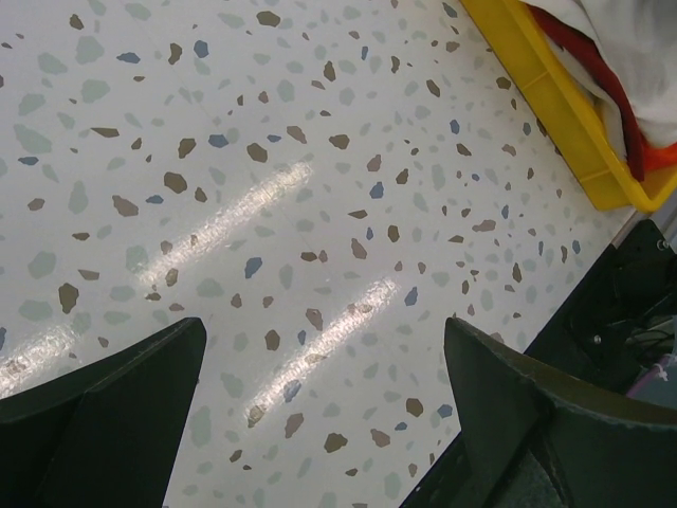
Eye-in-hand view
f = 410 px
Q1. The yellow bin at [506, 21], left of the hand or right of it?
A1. Right.

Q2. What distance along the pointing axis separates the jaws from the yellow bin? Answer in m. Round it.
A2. Approx. 0.39 meters.

